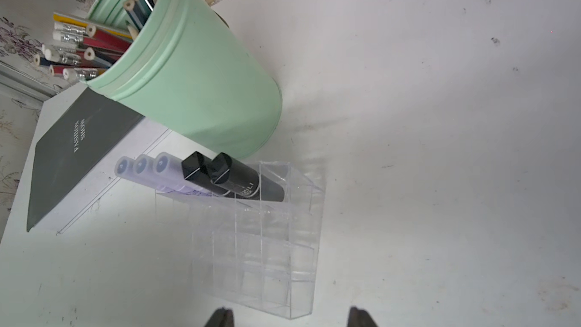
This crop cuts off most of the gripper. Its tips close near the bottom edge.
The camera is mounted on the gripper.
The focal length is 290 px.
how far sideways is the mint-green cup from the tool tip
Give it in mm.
left by 75
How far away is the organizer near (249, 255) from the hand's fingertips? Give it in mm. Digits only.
182
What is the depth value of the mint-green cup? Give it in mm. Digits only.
214
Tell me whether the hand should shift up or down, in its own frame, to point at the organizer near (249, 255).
down
